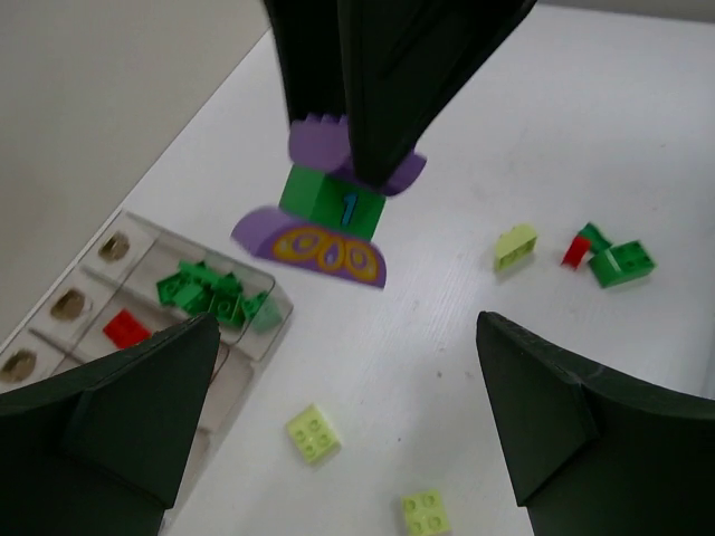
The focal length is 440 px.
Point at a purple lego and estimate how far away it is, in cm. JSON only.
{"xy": [269, 233], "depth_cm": 16.1}
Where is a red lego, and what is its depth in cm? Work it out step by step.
Location: (125, 332)
Edge pixels: (115, 343), (137, 321)
Size in the image = sqrt((137 - 115)**2 + (343 - 321)**2) = 31 px
Actual size ~ 3.1 cm
Depth = focal length * actual size / size in the image = 440 * 3.1 / 31 = 44.0 cm
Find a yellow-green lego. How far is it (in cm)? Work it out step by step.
Location: (311, 432)
Edge pixels: (298, 414), (326, 456)
Size in the image = sqrt((326 - 298)**2 + (456 - 414)**2) = 50 px
Actual size ~ 4.5 cm
Depth = focal length * actual size / size in the image = 440 * 4.5 / 50 = 39.6 cm
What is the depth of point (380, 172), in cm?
14.9
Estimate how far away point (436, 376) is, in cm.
41.6
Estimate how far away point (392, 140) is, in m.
0.15
